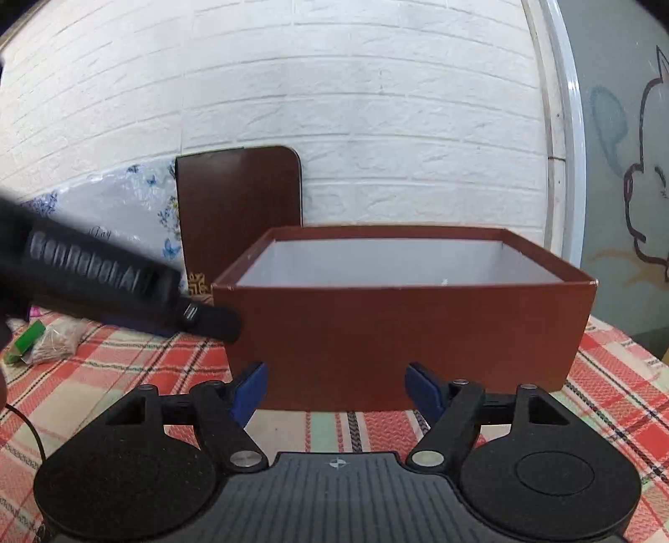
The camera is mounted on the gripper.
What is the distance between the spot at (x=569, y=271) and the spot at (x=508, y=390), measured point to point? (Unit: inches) 4.6 in or so.
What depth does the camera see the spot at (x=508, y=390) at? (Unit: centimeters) I'd say 21.9 cm.
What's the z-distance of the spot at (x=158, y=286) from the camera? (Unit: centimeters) It's 8.1 cm away.
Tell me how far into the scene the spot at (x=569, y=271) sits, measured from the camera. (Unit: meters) 0.217 m, roughly.
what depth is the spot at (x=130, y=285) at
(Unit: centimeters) It's 7.3 cm away.
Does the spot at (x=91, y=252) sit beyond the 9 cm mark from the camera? nope
